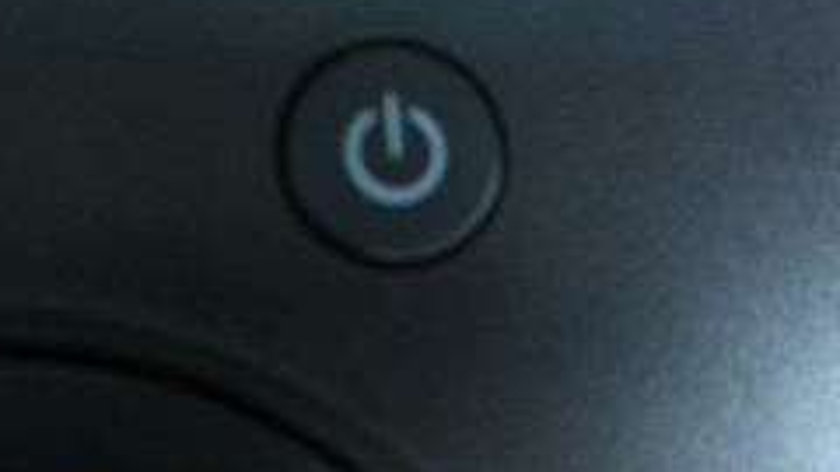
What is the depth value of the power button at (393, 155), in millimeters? around 57 mm
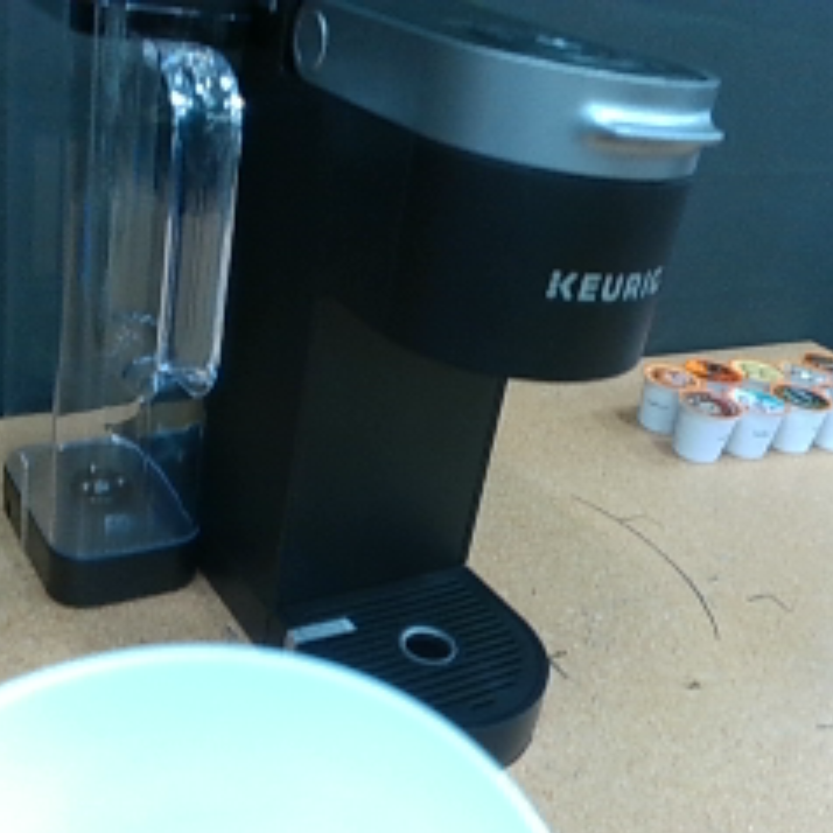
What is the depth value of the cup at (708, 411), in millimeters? around 813 mm
